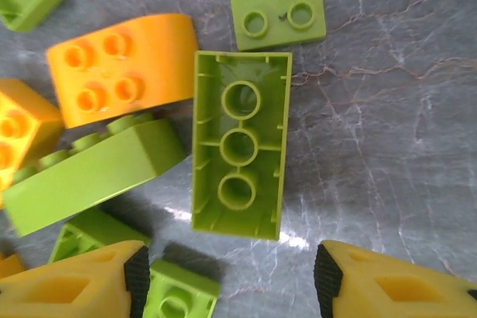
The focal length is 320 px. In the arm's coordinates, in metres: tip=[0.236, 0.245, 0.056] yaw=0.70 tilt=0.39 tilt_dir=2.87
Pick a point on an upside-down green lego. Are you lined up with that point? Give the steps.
Upside-down green lego: pixel (239, 153)
Where the gripper would land: (245, 225)
Gap right in the picture ≈ -0.003 m
Gap up in the picture ≈ 0.026 m
Picture right, in the arm's axes = (cos(yaw), sin(yaw)) = (cos(0.70), sin(0.70)) = (0.765, 0.644)
Picture up, in the arm's axes = (-sin(yaw), cos(yaw)) = (-0.644, 0.765)
Move = gap right × picture right + gap up × picture up = -0.003 × (0.765, 0.644) + 0.026 × (-0.644, 0.765) = (-0.019, 0.018) m
New position = tip + move = (0.236, 0.245) + (-0.019, 0.018) = (0.217, 0.263) m
Length of the move = √((-0.019)² + 0.018²) = 0.026 m
Lined up (within 0.02 m)? 0.026 ≥ 0.02, so no
